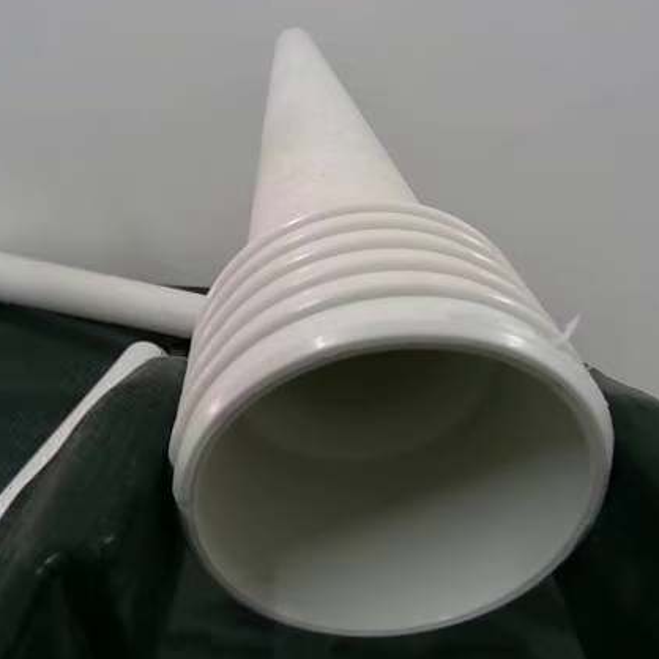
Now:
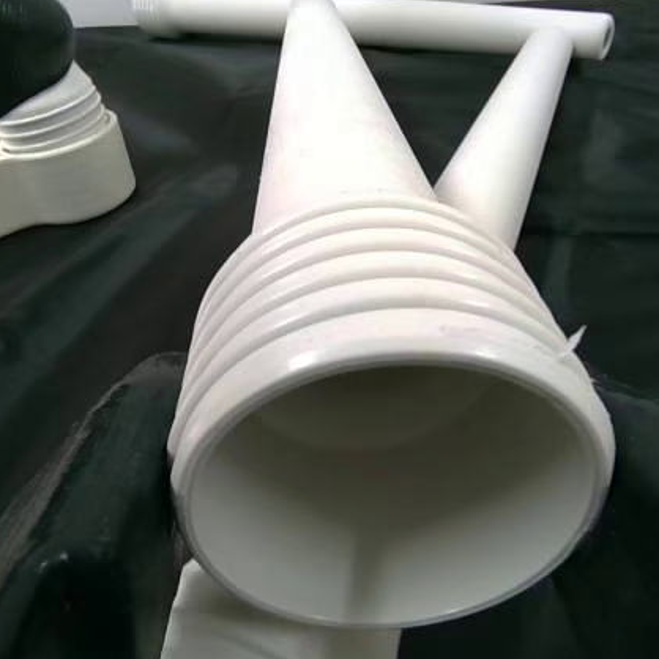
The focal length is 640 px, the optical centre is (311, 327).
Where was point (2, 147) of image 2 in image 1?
out of view
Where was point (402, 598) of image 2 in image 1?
moved
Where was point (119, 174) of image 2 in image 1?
out of view
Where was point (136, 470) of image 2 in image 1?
on the gripper
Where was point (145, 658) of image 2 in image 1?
on the gripper
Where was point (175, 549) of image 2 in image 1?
on the gripper
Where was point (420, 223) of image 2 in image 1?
on the gripper
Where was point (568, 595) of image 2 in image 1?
on the gripper
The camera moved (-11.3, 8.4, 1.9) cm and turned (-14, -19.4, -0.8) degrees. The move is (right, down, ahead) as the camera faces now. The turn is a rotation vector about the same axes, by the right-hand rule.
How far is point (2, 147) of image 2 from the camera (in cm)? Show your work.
In image 1: out of view, so can't triangulate
Depth by eye ≈ 28.7 cm
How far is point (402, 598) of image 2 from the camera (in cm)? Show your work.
In image 1: it moved, so can't triangulate
Depth by eye ≈ 7.6 cm
